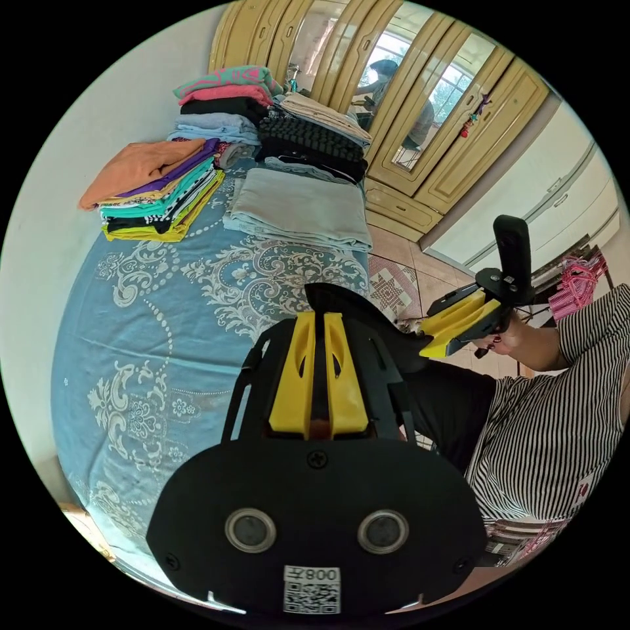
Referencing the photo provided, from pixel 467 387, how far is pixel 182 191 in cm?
116.1

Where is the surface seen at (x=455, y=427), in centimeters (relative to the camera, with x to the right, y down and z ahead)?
(40.3, 31.1, 39.9)

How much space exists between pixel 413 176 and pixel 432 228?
76.3 cm

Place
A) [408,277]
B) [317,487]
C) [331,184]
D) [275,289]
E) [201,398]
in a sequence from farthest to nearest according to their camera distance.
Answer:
[408,277]
[331,184]
[275,289]
[201,398]
[317,487]

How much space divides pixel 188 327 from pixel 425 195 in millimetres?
2019

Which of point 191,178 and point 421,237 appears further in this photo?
point 421,237

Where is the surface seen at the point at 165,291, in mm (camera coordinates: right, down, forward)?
(-485, -94, 461)

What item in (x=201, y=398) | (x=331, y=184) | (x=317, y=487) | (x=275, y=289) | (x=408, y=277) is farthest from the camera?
(x=408, y=277)

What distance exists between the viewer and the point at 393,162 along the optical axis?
1103 mm

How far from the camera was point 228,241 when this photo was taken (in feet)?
1.848

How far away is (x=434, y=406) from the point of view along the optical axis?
439 millimetres

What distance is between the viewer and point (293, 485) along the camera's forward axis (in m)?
0.041

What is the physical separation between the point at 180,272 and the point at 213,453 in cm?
64.3

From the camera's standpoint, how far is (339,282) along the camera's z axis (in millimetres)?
609

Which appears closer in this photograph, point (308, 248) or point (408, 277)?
point (308, 248)

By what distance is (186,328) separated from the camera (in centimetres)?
45.0

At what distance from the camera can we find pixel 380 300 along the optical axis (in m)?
1.499

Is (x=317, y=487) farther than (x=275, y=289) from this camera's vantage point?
No

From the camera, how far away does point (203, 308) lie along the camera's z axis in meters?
0.480

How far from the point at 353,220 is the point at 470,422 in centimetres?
81.6

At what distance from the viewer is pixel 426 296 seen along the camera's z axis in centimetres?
170.1

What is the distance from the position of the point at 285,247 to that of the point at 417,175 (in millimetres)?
1489

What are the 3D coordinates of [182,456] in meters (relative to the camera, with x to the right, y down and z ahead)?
(-0.374, 0.370, 0.338)
